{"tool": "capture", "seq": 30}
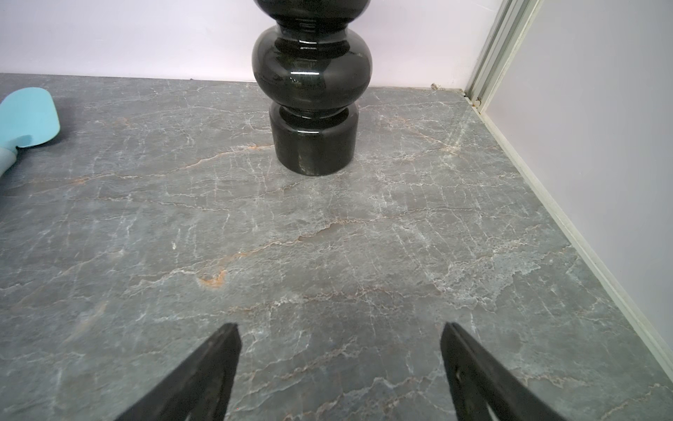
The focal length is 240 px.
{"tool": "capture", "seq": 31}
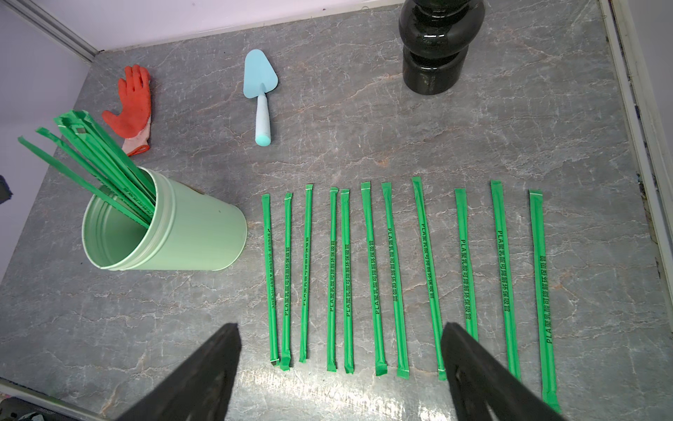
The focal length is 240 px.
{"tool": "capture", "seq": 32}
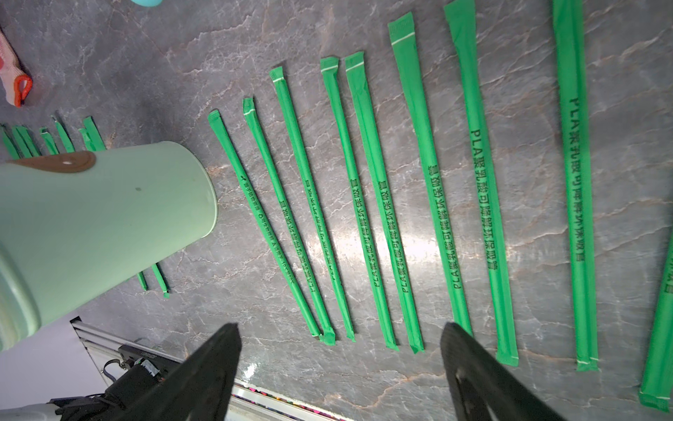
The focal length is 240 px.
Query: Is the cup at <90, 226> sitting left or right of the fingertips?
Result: Left
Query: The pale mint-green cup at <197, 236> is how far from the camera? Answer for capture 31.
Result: Approximately 30.4cm
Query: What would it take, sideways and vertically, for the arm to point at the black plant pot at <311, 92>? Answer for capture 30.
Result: Left 2.3cm / up 7.9cm
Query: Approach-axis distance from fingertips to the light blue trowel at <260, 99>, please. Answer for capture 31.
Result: Approximately 41.1cm
